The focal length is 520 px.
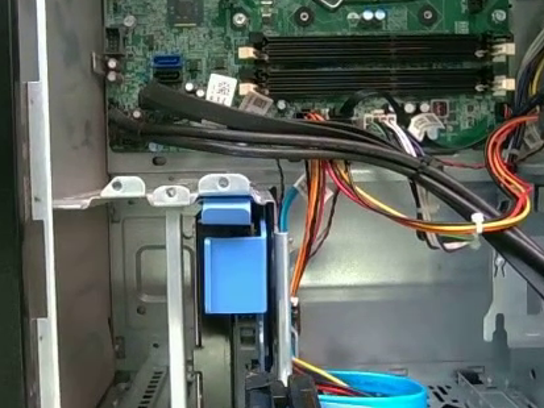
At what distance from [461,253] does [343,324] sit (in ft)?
0.294

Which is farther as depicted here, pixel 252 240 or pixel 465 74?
pixel 465 74

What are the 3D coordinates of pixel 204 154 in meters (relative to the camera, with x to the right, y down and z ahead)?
(-0.042, -0.031, 0.323)

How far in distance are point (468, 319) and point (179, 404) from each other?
0.226 m

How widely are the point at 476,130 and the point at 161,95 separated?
0.629 ft

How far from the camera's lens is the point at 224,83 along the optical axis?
24.1 centimetres

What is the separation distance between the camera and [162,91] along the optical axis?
25.2 centimetres

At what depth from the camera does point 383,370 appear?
339 mm

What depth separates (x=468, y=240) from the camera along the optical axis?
30.1 cm

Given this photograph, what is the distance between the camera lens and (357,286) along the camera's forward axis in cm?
34.0

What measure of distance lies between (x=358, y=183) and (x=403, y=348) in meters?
0.110

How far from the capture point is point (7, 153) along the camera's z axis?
0.156m

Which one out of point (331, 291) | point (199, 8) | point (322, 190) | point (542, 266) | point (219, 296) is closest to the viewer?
point (219, 296)

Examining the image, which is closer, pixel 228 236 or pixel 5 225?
pixel 5 225

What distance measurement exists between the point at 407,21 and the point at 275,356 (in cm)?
22.0

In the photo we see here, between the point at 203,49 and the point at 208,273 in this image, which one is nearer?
the point at 208,273

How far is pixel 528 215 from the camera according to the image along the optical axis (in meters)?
0.305

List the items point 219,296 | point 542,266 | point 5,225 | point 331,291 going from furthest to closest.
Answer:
point 331,291
point 542,266
point 219,296
point 5,225

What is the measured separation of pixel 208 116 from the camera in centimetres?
24.4

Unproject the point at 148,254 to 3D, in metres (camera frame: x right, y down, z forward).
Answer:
(-0.079, 0.032, 0.329)

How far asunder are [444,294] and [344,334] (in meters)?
0.070

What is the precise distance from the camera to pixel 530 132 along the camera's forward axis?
0.315m

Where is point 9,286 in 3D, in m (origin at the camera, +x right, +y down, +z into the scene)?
(-0.081, 0.025, 0.159)
